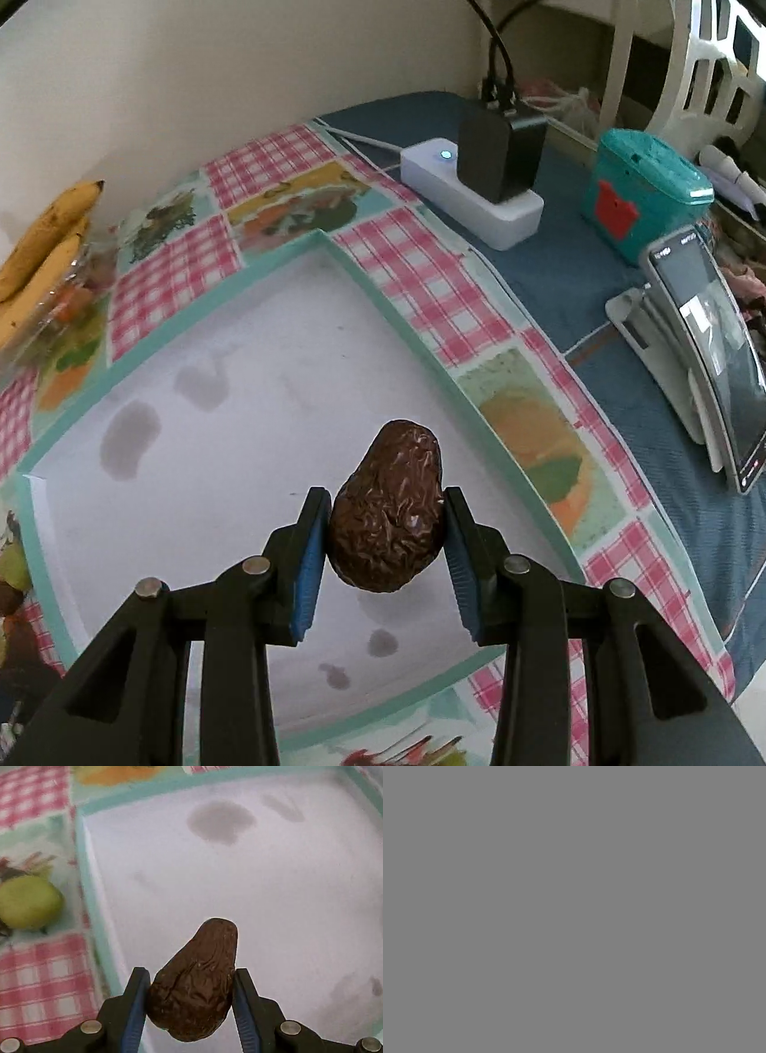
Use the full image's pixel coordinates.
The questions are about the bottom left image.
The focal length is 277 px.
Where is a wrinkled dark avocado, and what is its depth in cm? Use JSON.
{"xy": [194, 986], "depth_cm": 9.4}
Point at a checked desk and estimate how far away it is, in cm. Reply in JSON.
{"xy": [25, 797], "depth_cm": 22.8}
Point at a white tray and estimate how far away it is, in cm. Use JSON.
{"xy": [272, 874], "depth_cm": 19.8}
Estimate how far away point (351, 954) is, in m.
0.173
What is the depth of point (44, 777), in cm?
24.4
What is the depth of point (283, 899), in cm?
19.0
